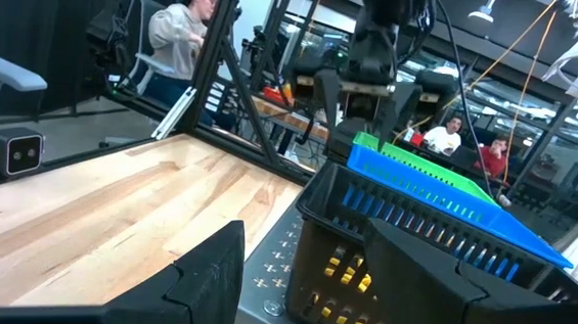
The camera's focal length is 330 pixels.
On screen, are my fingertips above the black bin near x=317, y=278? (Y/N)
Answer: Y
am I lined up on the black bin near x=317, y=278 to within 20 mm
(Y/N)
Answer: N
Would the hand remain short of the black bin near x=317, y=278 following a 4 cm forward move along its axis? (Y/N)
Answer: N
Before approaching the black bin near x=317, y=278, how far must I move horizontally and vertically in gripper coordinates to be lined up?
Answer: 5 mm to the right, then 33 mm down
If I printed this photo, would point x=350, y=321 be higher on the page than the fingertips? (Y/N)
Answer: N
